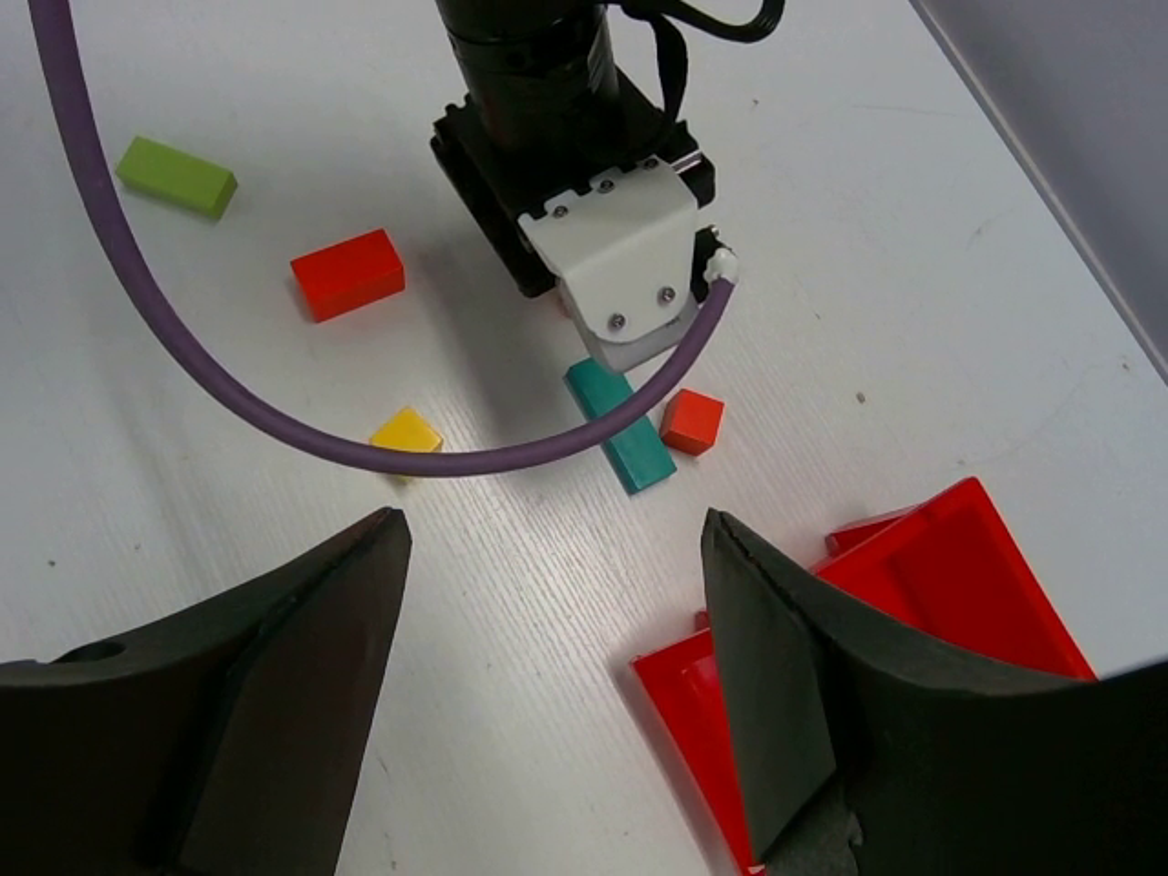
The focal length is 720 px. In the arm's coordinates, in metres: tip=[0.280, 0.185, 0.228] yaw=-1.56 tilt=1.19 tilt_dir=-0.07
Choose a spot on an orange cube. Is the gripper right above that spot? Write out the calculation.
Orange cube: pixel (692, 420)
Spot straight below the gripper: (479, 606)
Offset right in the picture ~ 0.102 m
Offset up in the picture ~ 0.095 m
Picture right, in the arm's axes = (cos(yaw), sin(yaw)) = (cos(-1.56), sin(-1.56)) = (0.011, -1.000)
Picture up, in the arm's axes = (-sin(yaw), cos(yaw)) = (1.000, 0.011)
Move = offset right * picture right + offset up * picture up = 0.102 * (0.011, -1.000) + 0.095 * (1.000, 0.011) = (0.096, -0.101) m
Target = tip + move = (0.280, 0.185) + (0.096, -0.101) = (0.376, 0.084) m
Distance to move = sqrt(0.096**2 + (-0.101)**2) = 0.139 m
Lined up (within 0.02 m)? 0.139 >= 0.02, so no
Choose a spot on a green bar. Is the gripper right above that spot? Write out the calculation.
Green bar: pixel (176, 177)
Spot straight below the gripper: (479, 606)
Offset right in the picture ~ -0.167 m
Offset up in the picture ~ 0.207 m
Picture right, in the arm's axes = (cos(yaw), sin(yaw)) = (cos(-1.56), sin(-1.56)) = (0.011, -1.000)
Picture up, in the arm's axes = (-sin(yaw), cos(yaw)) = (1.000, 0.011)
Move = offset right * picture right + offset up * picture up = -0.167 * (0.011, -1.000) + 0.207 * (1.000, 0.011) = (0.205, 0.169) m
Target = tip + move = (0.280, 0.185) + (0.205, 0.169) = (0.485, 0.354) m
Distance to move = sqrt(0.205**2 + 0.169**2) = 0.266 m
Lined up (within 0.02 m)? 0.266 >= 0.02, so no
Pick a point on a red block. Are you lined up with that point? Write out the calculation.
Red block: pixel (349, 274)
Spot straight below the gripper: (479, 606)
Offset right in the picture ~ -0.074 m
Offset up in the picture ~ 0.157 m
Picture right, in the arm's axes = (cos(yaw), sin(yaw)) = (cos(-1.56), sin(-1.56)) = (0.011, -1.000)
Picture up, in the arm's axes = (-sin(yaw), cos(yaw)) = (1.000, 0.011)
Move = offset right * picture right + offset up * picture up = -0.074 * (0.011, -1.000) + 0.157 * (1.000, 0.011) = (0.156, 0.076) m
Target = tip + move = (0.280, 0.185) + (0.156, 0.076) = (0.436, 0.261) m
Distance to move = sqrt(0.156**2 + 0.076**2) = 0.174 m
Lined up (within 0.02 m)? 0.174 >= 0.02, so no
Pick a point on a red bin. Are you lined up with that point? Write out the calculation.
Red bin: pixel (949, 584)
Spot straight below the gripper: (479, 606)
Offset right in the picture ~ 0.234 m
Offset up in the picture ~ 0.014 m
Picture right, in the arm's axes = (cos(yaw), sin(yaw)) = (cos(-1.56), sin(-1.56)) = (0.011, -1.000)
Picture up, in the arm's axes = (-sin(yaw), cos(yaw)) = (1.000, 0.011)
Move = offset right * picture right + offset up * picture up = 0.234 * (0.011, -1.000) + 0.014 * (1.000, 0.011) = (0.017, -0.234) m
Target = tip + move = (0.280, 0.185) + (0.017, -0.234) = (0.297, -0.049) m
Distance to move = sqrt(0.017**2 + (-0.234)**2) = 0.235 m
Lined up (within 0.02 m)? 0.235 >= 0.02, so no
